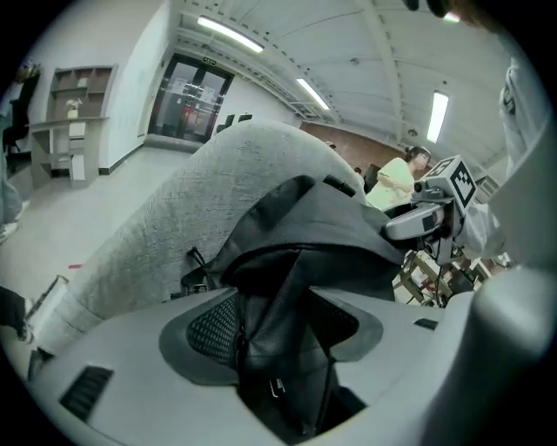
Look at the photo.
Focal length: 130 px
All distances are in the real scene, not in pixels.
The direct distance between the point at (328, 111) and the point at (315, 111) works out to 0.62 m.
The distance from the camera to the point at (239, 110) is 3.34 m.
In this photo, of the point at (182, 160) and the point at (328, 111), the more distant one is the point at (328, 111).
The range from the camera to the point at (315, 111) is 3.44 m.
